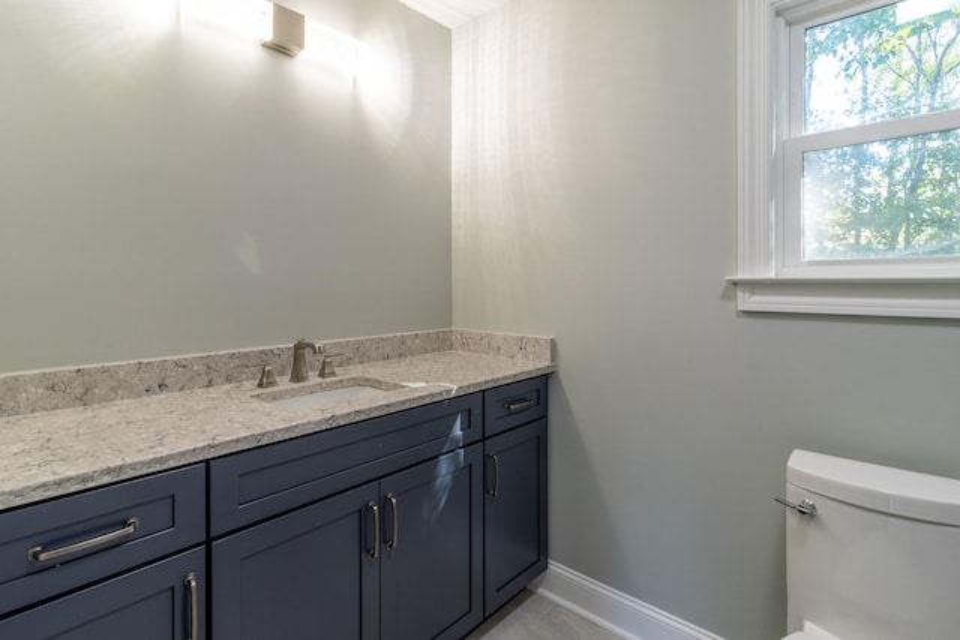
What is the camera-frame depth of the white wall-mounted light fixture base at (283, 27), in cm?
159.0
